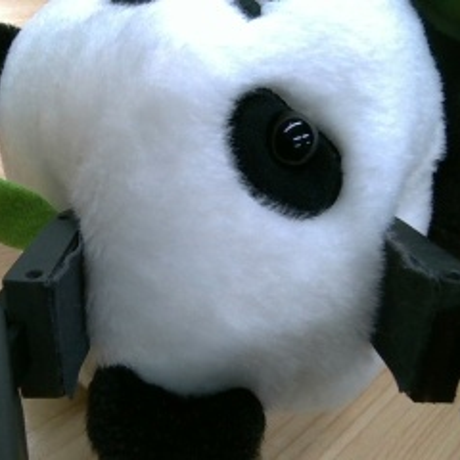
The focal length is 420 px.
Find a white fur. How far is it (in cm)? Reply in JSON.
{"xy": [232, 296], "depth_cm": 7.9}
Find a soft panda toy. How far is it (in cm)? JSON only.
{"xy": [225, 123], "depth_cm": 7.7}
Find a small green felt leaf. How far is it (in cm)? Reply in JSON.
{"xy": [10, 211], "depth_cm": 10.1}
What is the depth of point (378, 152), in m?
0.081
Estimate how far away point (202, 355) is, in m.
0.081
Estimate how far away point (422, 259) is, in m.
0.069
